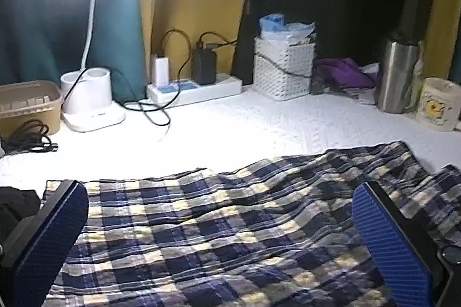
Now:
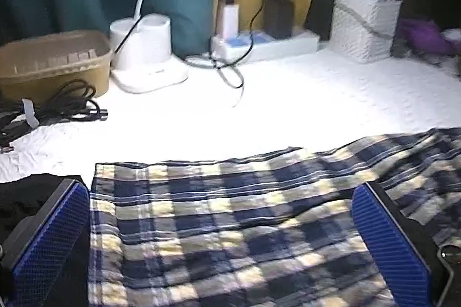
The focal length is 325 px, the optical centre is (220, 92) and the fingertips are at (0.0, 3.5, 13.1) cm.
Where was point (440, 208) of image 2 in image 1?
[321, 209]
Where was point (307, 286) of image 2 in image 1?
[198, 265]
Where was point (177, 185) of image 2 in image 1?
[107, 196]
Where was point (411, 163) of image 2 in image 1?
[302, 177]
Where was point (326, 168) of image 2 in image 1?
[224, 182]
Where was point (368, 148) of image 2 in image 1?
[265, 167]
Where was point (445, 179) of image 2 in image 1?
[333, 188]
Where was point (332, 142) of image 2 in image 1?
[236, 165]
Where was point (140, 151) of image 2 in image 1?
[81, 173]
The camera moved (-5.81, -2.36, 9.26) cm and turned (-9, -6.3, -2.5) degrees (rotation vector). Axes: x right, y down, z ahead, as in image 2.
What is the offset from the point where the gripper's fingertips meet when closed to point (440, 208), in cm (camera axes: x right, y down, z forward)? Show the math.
Match in image 1: (321, 209)
Lens distortion: too large to triangulate
Estimated depth: about 23.2 cm
Right of the camera: about 20.1 cm
Down from the camera: about 10.6 cm
Offset = (right, down, depth) - fingertips = (20.1, 10.6, 23.2) - (0.0, 3.5, 13.1) = (20.1, 7.1, 10.1) cm
If I closed now, would that point be between the fingertips? no
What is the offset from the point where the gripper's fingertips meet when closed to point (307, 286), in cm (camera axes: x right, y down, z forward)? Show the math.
Match in image 1: (198, 265)
Lens distortion: too large to triangulate
Estimated depth: about 19.3 cm
Right of the camera: about 6.2 cm
Down from the camera: about 13.7 cm
Offset = (right, down, depth) - fingertips = (6.2, 13.7, 19.3) - (0.0, 3.5, 13.1) = (6.2, 10.2, 6.2) cm
If I closed now, would that point be between the fingertips? no
